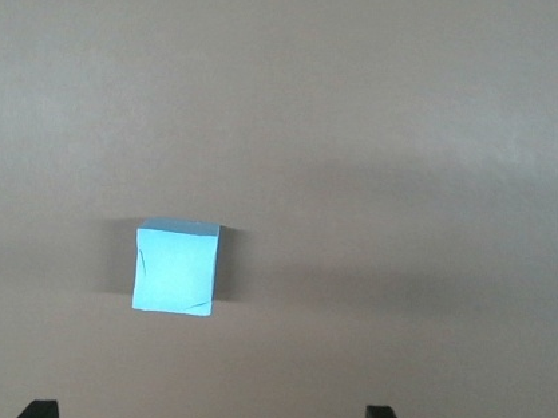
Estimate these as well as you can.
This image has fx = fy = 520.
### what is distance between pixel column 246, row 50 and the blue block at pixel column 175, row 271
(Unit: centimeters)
about 18 centimeters

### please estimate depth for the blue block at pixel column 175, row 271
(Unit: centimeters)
about 38 centimeters

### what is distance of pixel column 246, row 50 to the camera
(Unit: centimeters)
about 42 centimeters

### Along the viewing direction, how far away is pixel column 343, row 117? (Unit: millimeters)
about 429 millimeters

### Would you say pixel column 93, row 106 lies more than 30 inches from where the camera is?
no

